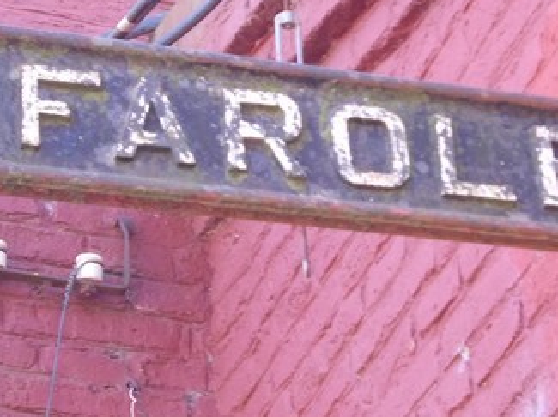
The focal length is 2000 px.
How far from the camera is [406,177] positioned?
273cm

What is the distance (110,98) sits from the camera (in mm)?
2694

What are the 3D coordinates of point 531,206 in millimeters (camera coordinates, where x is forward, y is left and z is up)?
(2763, -349, 2)

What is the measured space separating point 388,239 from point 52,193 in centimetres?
191

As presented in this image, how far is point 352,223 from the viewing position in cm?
269

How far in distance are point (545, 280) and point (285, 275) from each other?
3.59 feet

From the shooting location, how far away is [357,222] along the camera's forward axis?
2.68 metres

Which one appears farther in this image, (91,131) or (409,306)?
(409,306)

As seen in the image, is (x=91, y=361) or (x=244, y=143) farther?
(x=91, y=361)

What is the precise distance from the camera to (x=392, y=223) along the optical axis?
2695 mm

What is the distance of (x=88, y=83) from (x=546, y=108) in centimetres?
65

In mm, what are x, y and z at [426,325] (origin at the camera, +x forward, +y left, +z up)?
(4194, -309, -245)

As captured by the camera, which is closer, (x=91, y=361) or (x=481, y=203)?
(x=481, y=203)

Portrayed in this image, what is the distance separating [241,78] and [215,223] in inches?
95.6

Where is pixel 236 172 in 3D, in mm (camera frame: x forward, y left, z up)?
(2669, 57, 48)

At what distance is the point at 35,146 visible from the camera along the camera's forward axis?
8.58 feet

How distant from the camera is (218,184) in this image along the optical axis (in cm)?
265

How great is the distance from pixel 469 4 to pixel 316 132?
1631 mm

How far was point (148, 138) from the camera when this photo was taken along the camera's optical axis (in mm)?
2665

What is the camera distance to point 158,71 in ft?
8.97

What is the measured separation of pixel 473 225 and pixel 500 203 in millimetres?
62
